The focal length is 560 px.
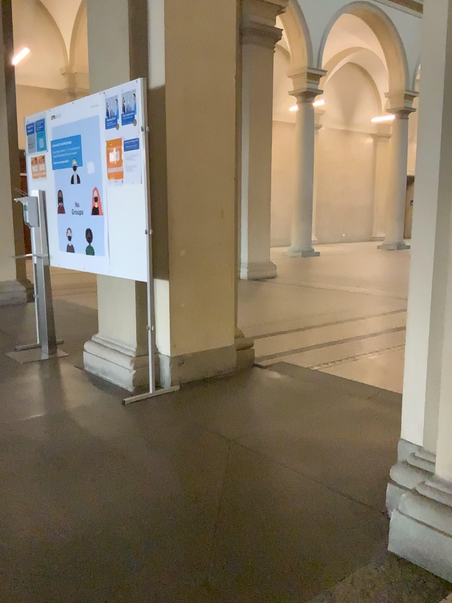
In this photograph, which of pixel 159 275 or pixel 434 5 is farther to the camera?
pixel 159 275

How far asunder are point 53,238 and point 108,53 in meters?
1.44

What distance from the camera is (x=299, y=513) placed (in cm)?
220

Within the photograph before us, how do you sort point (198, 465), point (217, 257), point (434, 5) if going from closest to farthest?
point (434, 5) → point (198, 465) → point (217, 257)

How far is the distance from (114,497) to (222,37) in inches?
114

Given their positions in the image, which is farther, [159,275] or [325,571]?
[159,275]

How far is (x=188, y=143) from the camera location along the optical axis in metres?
3.63

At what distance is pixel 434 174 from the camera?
2142 millimetres

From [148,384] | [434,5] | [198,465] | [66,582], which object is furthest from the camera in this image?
[148,384]

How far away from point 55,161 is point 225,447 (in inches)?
102

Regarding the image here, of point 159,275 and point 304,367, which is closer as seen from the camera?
point 159,275

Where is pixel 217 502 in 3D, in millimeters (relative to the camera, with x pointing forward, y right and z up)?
(2277, -36, -812)

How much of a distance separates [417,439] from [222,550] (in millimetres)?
822

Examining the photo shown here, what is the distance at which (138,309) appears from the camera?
3647mm

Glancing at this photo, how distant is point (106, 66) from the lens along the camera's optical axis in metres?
3.74

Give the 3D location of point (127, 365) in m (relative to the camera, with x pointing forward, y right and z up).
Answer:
(3.79, -0.66, -0.43)

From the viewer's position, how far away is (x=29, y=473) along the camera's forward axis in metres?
2.51

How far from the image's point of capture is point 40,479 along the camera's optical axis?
2461 millimetres

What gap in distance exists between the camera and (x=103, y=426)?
10.1 ft

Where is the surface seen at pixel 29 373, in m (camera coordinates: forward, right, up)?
(4.09, -1.43, -0.52)

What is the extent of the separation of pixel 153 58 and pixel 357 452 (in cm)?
264

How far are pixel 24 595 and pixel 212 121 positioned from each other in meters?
2.92

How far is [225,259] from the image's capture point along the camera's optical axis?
3952 millimetres
